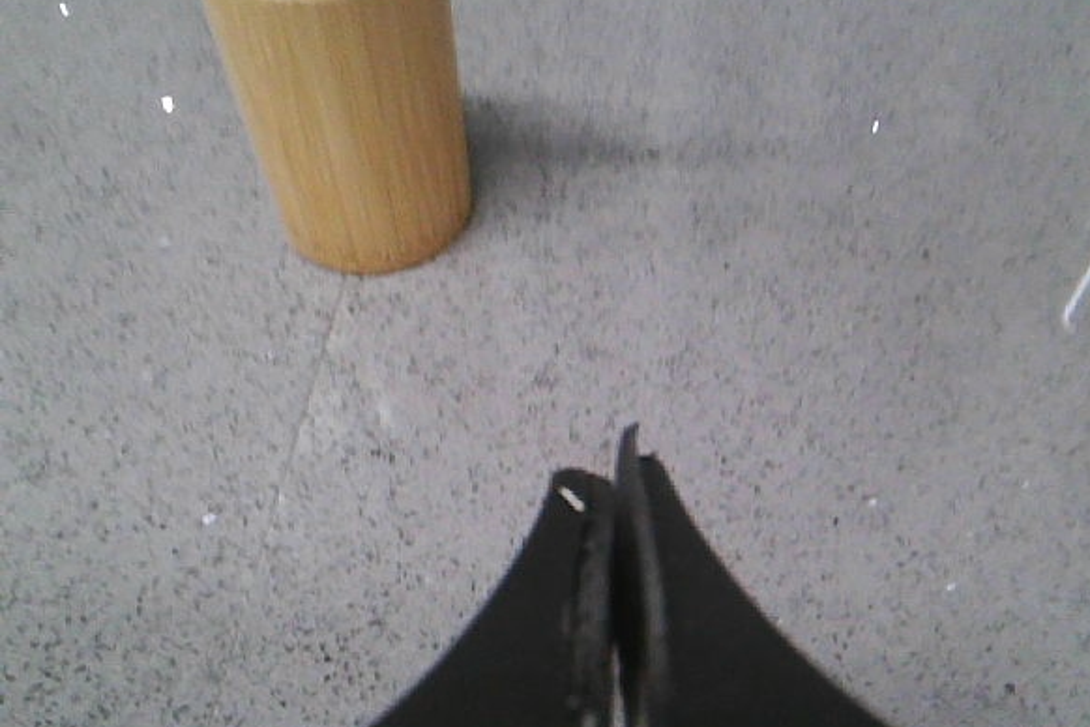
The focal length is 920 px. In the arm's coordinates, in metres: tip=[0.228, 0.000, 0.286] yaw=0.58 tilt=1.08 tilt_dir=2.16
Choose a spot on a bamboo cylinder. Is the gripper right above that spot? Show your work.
Bamboo cylinder: at (334, 47)
Spot straight below the gripper: below the image
Gap right in the image ≈ -0.086 m
Gap up in the image ≈ 0.197 m
Image right, in the arm's axes = (cos(yaw), sin(yaw)) = (cos(0.58), sin(0.58)) = (0.836, 0.548)
Image up, in the arm's axes = (-sin(yaw), cos(yaw)) = (-0.548, 0.836)
Move = gap right × image right + gap up × image up = -0.086 × (0.836, 0.548) + 0.197 × (-0.548, 0.836) = (-0.180, 0.118) m
New position = tip + move = (0.228, 0.000) + (-0.180, 0.118) = (0.048, 0.118) m
Distance to move = √((-0.180)² + 0.118²) = 0.215 m
Lined up (within 0.02 m)? 0.215 ≥ 0.02, so no
